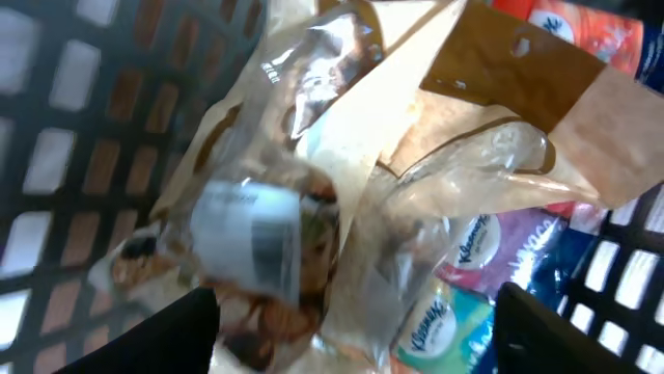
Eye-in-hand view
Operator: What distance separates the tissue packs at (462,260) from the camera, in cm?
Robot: 17.4 cm
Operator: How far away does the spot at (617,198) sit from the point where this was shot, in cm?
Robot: 14.8 cm
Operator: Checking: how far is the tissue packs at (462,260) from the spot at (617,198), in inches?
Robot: 2.9 in
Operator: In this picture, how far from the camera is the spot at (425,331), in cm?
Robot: 17.8 cm
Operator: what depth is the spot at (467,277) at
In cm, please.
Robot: 17.4 cm
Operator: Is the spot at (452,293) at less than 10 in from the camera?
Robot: yep
